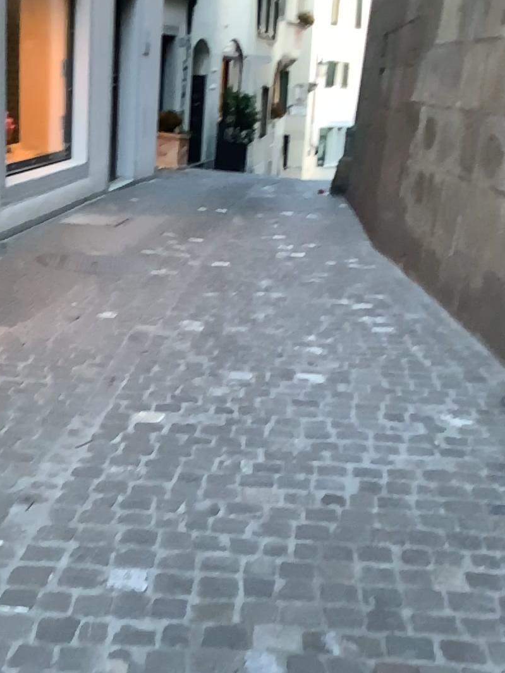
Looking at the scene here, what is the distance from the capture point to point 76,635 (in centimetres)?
215

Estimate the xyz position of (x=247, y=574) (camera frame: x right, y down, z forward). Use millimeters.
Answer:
(-11, 582, 2446)

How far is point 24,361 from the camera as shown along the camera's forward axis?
4.02 metres

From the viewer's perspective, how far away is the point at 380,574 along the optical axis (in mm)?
2475

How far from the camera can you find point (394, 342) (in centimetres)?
457

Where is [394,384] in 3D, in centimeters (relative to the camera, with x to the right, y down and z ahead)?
(55, 19, 394)

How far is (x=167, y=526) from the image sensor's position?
8.78ft

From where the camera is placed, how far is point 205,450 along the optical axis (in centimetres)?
319

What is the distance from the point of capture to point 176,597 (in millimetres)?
2323

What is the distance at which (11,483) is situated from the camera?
9.46ft

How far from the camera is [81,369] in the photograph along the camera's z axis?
155 inches
